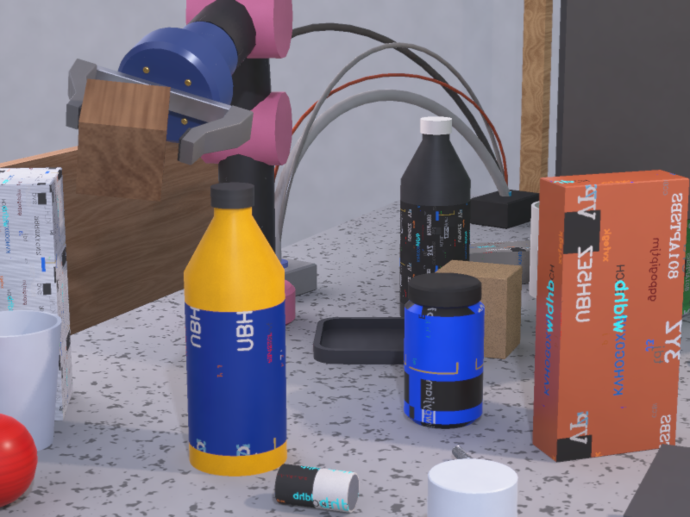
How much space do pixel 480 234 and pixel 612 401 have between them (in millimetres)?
745

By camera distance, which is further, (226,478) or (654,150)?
(654,150)

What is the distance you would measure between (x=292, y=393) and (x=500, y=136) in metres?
4.037

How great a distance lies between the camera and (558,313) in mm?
979

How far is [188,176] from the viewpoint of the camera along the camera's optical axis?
199.4 cm

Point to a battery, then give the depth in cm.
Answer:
(316, 488), 91.1 cm

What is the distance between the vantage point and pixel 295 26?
4.672 m

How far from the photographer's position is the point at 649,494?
81.8 cm

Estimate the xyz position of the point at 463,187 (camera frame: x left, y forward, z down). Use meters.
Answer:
(-0.112, 1.330, -0.067)

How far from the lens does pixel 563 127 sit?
101.9cm

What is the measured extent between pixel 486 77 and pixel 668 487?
4283mm

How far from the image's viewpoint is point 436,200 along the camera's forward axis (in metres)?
1.322

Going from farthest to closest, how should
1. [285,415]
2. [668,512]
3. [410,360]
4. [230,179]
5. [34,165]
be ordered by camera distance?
1. [34,165]
2. [230,179]
3. [410,360]
4. [285,415]
5. [668,512]

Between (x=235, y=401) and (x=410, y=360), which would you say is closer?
(x=235, y=401)

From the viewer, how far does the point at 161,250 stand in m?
1.952

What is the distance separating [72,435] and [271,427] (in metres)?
0.172

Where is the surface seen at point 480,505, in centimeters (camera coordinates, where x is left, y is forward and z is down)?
(-7.7, 79.6, 13.9)

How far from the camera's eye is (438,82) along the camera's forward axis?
5.537 feet

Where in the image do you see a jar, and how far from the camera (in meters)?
(443, 350), 1.049 meters
